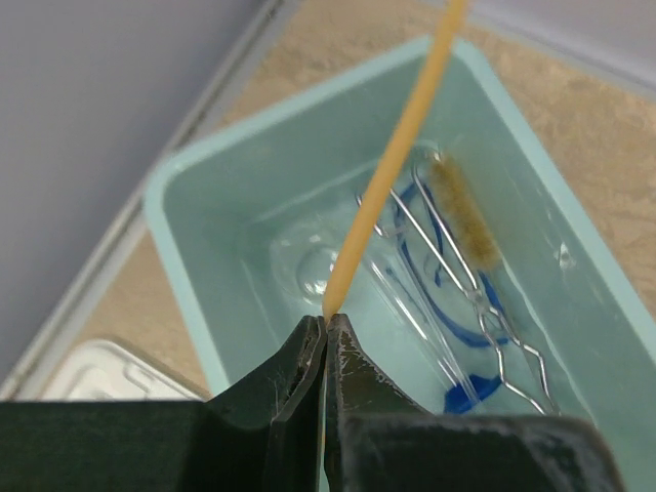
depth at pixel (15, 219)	35.8 centimeters
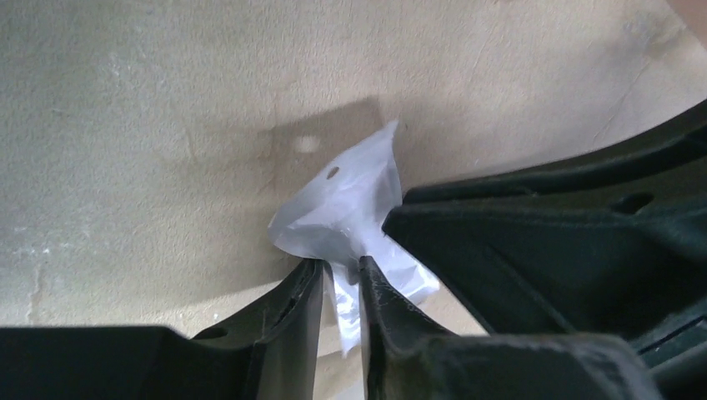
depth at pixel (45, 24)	9.3 centimeters
